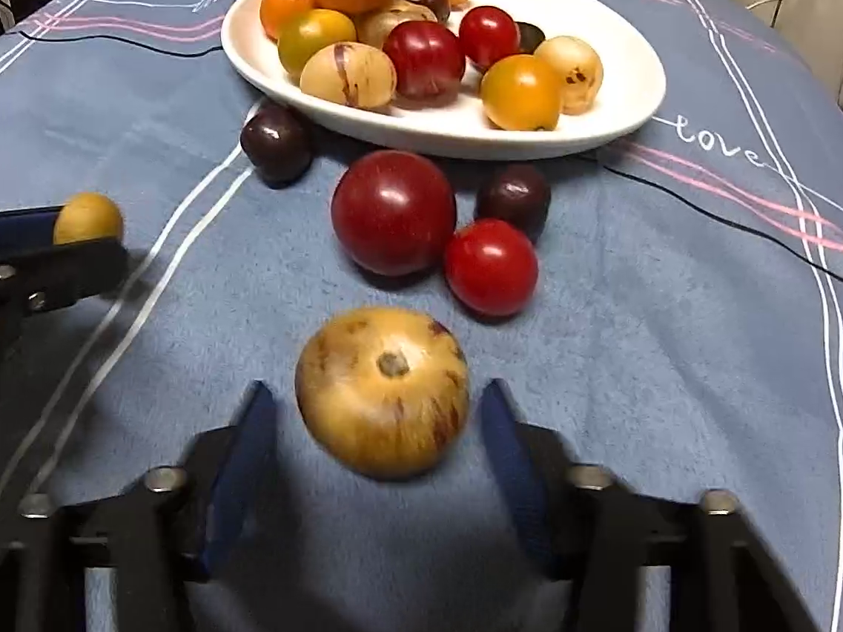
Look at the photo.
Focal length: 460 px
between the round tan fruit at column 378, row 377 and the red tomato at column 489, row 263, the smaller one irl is the red tomato.
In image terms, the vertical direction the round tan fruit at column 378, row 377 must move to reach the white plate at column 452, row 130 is up.
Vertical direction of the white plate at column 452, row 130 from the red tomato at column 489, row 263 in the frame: up
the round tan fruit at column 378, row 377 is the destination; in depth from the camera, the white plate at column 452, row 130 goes closer
